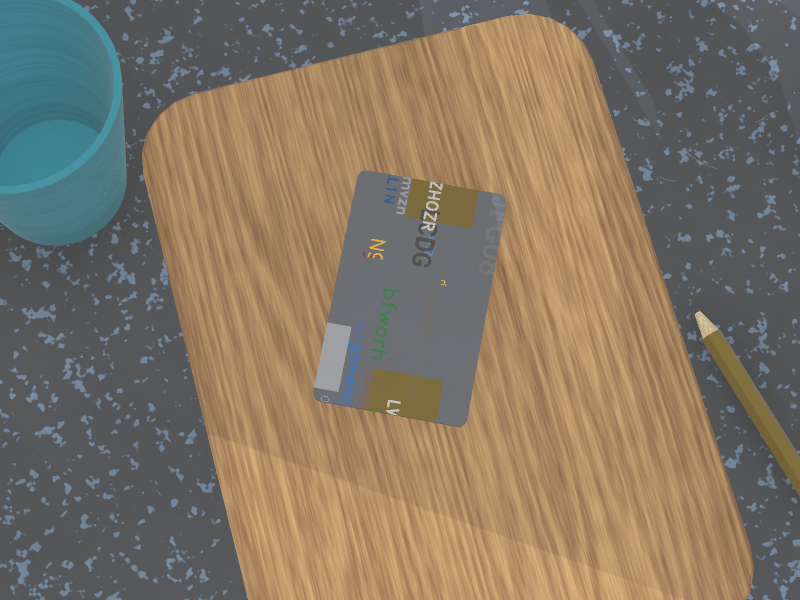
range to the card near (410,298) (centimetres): 63.4
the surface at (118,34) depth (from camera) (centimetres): 82.0
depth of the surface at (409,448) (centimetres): 62.0
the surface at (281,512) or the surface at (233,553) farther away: surface at (233,553)
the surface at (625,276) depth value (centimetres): 63.7
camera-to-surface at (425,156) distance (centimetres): 64.9
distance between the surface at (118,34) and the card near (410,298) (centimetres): 25.8
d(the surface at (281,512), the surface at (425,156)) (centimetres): 13.8
